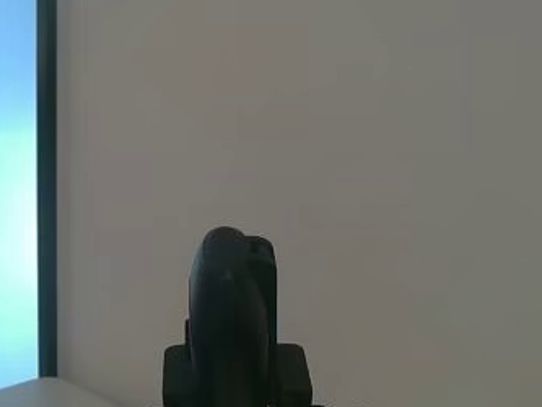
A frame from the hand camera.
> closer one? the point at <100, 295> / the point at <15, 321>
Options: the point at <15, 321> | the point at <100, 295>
the point at <100, 295>
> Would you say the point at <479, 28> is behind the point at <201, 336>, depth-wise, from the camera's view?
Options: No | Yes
Yes
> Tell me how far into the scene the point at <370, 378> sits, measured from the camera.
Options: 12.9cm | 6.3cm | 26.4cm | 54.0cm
54.0cm
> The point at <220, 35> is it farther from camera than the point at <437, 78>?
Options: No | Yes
Yes
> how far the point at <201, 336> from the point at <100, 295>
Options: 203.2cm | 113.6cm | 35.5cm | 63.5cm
63.5cm
